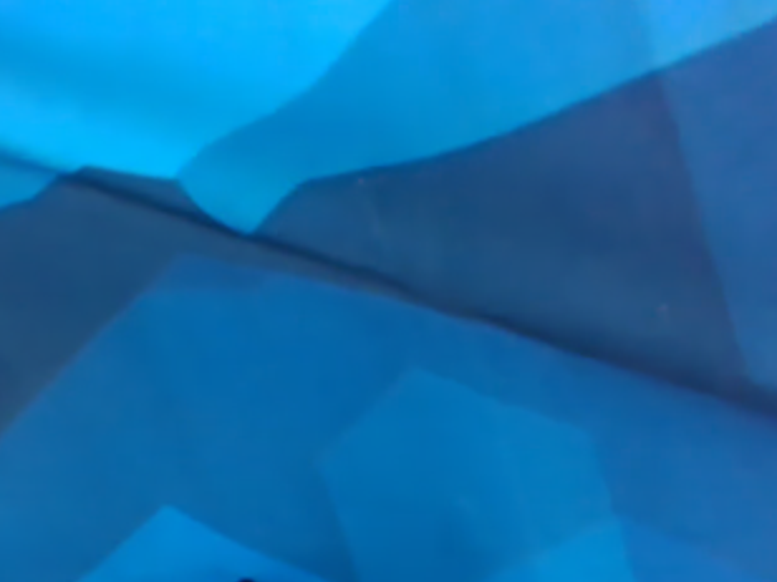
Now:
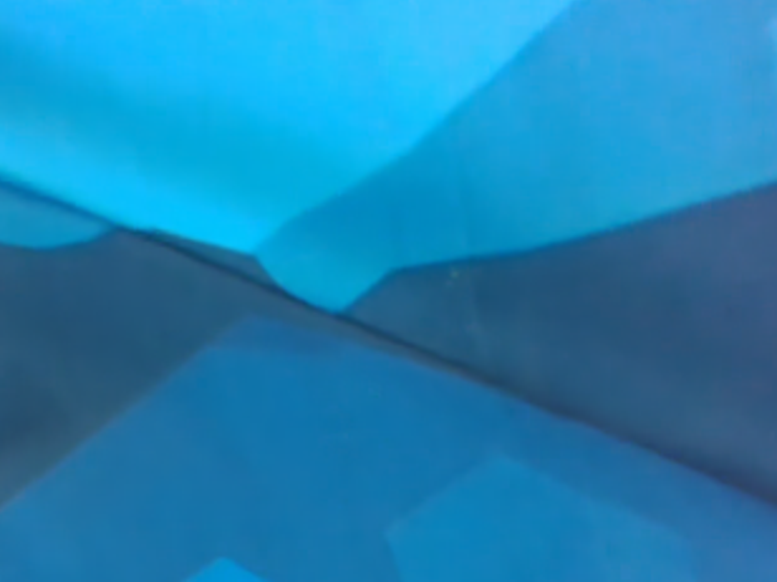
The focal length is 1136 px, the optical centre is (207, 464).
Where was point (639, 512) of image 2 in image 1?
[544, 415]
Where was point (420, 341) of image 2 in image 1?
[330, 252]
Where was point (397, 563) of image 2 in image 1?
[328, 493]
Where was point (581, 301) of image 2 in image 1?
[474, 203]
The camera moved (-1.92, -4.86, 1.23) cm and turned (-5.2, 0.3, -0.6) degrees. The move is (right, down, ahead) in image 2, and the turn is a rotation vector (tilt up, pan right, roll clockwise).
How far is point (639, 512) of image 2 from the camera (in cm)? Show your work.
In image 1: (544, 415)
Lens distortion: small
Without the rotation = (544, 415) rotated by (5.2, -0.3, 0.6) degrees = (541, 315)
Disparity in y = 315 - 512 = -197 px
Pixels from centre = 315 - 464 = -149 px
Depth = (focal length * move down - pixels from centre * move ahead) / disparity = (1136 * (-4.86) - (-149) * 1.23) / (-197) = (-5520.96 - (-183.27)) / (-197) = -5337.69 / (-197) = 27.1 cm
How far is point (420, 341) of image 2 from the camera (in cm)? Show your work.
In image 1: (330, 252)
Lens distortion: small
Without the rotation = (330, 252) rotated by (5.2, -0.3, 0.6) degrees = (329, 145)
Disparity in y = 145 - 341 = -196 px
Pixels from centre = 145 - 464 = -319 px
Depth = (focal length * move down - pixels from centre * move ahead) / disparity = (1136 * (-4.86) - (-319) * 1.23) / (-196) = (-5520.96 - (-392.37)) / (-196) = -5128.59 / (-196) = 26.2 cm
